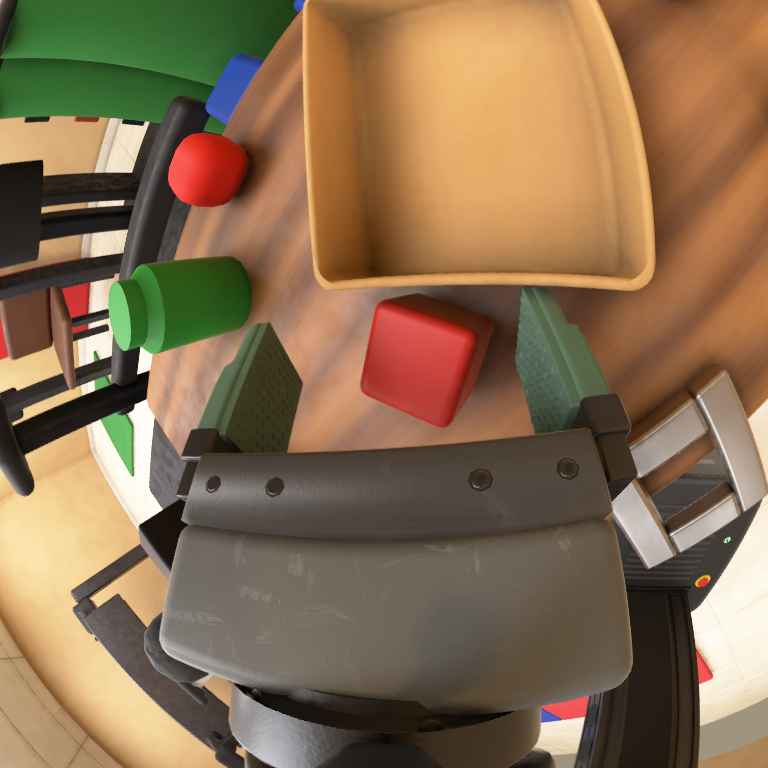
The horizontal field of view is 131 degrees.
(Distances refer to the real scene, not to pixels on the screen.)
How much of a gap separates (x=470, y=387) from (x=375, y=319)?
5.4cm

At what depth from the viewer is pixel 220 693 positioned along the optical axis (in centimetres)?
290.4

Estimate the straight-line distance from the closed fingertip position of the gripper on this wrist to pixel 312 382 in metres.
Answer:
0.107

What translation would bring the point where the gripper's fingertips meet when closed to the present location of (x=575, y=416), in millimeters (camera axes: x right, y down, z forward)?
(44, 26, -53)

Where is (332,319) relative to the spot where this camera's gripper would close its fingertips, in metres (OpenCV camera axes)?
(-0.037, -0.022, 0.068)

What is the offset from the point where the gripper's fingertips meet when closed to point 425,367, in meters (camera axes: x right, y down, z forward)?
(0.011, 0.011, 0.001)

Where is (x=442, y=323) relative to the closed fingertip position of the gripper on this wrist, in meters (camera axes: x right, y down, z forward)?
(0.016, -0.005, -0.007)

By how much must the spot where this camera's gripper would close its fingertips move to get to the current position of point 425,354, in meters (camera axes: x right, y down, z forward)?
(0.010, 0.006, -0.001)

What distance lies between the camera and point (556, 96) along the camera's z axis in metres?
0.098

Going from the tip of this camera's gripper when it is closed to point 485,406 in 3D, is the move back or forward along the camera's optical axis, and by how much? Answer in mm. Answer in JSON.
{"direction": "forward", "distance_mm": 41}

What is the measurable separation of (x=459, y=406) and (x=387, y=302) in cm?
5.3

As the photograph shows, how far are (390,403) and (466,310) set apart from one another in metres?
0.056

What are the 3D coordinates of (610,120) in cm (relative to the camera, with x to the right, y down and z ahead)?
(9.0, -10.4, 8.2)

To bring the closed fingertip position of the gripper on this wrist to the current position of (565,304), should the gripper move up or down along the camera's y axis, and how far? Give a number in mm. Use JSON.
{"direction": "up", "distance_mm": 19}

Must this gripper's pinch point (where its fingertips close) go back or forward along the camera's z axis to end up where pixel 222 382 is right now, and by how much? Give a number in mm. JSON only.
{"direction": "back", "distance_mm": 25}

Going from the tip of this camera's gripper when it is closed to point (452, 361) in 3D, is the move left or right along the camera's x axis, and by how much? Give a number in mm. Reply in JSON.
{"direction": "right", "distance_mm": 20}

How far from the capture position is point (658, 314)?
0.379 ft

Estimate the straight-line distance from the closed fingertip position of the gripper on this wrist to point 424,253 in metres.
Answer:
0.055

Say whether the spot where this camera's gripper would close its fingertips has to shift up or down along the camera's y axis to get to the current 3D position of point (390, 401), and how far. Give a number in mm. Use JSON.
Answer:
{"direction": "down", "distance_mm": 25}

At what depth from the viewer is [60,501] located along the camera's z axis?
318.3cm
